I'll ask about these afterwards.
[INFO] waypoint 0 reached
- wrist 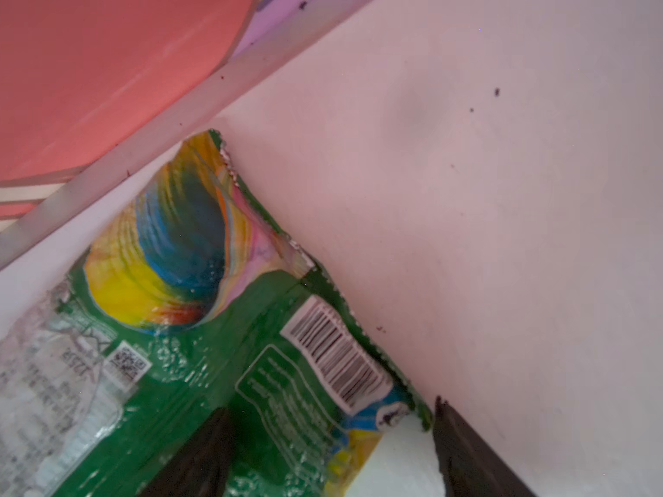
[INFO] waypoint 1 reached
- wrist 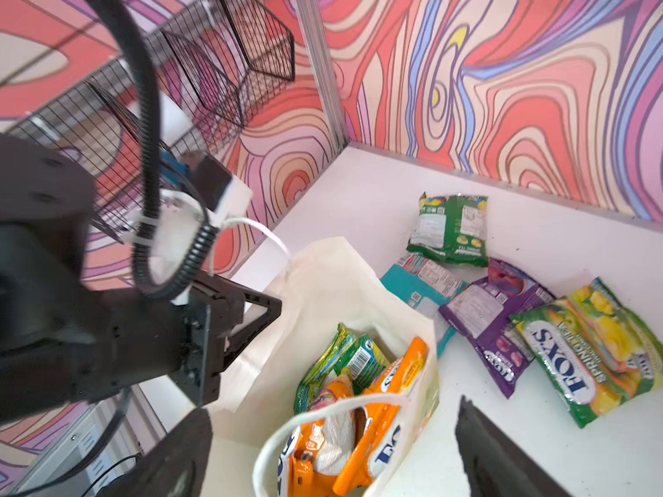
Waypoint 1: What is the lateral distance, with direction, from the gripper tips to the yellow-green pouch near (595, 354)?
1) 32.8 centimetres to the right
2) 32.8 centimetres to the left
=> 1) 32.8 centimetres to the right
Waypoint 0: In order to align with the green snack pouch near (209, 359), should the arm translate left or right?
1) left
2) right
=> 1) left
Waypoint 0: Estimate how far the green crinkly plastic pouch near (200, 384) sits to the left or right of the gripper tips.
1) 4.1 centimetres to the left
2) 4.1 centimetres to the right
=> 1) 4.1 centimetres to the left
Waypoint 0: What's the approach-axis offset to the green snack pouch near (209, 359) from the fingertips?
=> 0.5 centimetres
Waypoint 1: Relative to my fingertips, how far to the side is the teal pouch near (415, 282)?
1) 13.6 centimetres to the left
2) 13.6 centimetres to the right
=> 2) 13.6 centimetres to the right
